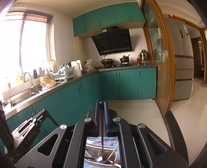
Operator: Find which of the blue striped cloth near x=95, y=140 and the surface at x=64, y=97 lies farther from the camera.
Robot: the surface at x=64, y=97
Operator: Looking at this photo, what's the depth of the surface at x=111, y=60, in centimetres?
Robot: 180.8 centimetres
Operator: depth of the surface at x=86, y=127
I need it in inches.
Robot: 2.9 inches
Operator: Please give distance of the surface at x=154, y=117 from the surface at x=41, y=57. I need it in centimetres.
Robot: 222.3 centimetres
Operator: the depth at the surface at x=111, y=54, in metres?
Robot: 2.016 metres
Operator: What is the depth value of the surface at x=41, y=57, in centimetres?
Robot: 103.6 centimetres
